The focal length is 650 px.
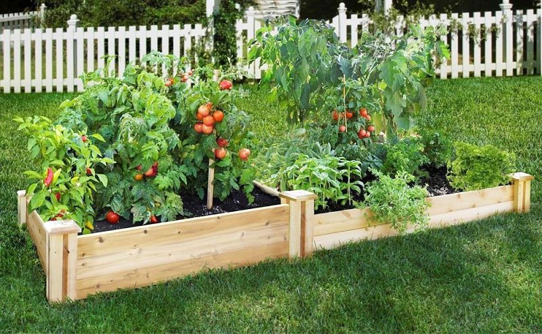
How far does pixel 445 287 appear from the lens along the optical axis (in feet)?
10.5

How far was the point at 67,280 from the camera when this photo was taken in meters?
2.97

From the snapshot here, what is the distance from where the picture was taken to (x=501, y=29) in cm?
1038

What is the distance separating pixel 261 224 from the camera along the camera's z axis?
11.3 ft

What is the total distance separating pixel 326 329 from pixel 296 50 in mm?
1897

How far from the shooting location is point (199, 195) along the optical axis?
149 inches

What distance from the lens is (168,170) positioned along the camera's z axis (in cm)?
352

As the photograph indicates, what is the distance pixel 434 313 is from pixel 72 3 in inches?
541

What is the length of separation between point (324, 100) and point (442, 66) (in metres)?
6.36

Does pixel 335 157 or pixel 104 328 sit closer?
pixel 104 328

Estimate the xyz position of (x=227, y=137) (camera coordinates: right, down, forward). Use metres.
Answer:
(-0.24, -0.16, 3.57)

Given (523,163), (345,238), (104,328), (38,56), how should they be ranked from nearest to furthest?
(104,328)
(345,238)
(523,163)
(38,56)

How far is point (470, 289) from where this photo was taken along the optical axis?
125 inches

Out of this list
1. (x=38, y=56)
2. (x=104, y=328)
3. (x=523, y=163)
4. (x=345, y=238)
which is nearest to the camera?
(x=104, y=328)

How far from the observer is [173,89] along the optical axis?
3.91m

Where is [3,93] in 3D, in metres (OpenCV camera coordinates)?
(-3.83, -1.05, 9.30)

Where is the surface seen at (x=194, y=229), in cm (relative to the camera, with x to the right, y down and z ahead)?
(-39, 31, 325)

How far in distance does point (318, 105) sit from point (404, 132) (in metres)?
1.03

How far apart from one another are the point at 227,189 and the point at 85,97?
96 cm

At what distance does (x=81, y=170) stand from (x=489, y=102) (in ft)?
17.8

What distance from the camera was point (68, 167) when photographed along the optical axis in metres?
3.29

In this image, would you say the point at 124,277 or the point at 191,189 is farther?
the point at 191,189
